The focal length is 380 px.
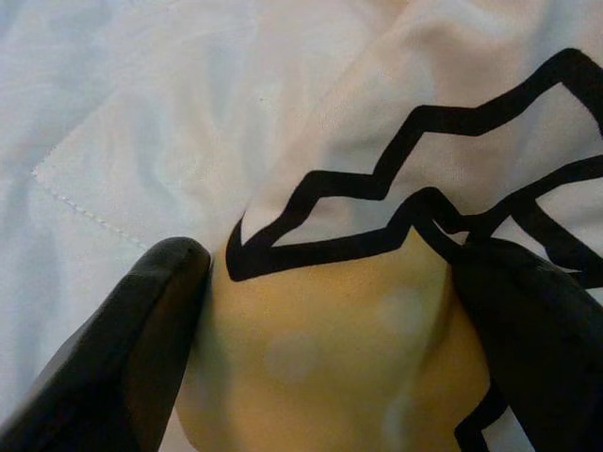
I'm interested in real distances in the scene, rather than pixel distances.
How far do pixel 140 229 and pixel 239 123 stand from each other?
4.3cm

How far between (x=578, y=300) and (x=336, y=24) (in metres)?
0.104

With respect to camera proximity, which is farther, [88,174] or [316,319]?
[88,174]

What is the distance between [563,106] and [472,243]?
0.034 metres

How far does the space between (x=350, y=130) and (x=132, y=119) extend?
0.076 metres

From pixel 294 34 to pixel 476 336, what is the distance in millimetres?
105

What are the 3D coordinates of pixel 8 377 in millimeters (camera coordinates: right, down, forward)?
(-74, 38, 95)

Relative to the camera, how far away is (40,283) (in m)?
0.102

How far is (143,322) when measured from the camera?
0.062 m

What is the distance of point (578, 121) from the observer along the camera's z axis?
0.080 meters

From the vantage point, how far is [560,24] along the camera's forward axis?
75mm

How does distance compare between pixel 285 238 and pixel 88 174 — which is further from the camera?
pixel 88 174

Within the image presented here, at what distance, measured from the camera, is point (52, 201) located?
0.110 m

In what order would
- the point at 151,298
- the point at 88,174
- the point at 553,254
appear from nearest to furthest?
the point at 151,298 < the point at 553,254 < the point at 88,174

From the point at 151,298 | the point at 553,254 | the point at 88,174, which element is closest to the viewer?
the point at 151,298

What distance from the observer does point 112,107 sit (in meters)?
0.121

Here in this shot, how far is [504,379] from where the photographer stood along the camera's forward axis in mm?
78

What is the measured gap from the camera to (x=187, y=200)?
10.9cm

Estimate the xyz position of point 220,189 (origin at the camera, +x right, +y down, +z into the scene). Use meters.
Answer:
(-0.023, -0.010, 0.109)

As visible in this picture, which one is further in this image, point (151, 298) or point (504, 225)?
point (504, 225)

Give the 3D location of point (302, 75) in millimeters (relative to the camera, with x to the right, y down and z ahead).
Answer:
(1, -47, 119)

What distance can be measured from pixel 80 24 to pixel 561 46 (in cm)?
15.1

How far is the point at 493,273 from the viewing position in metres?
0.080
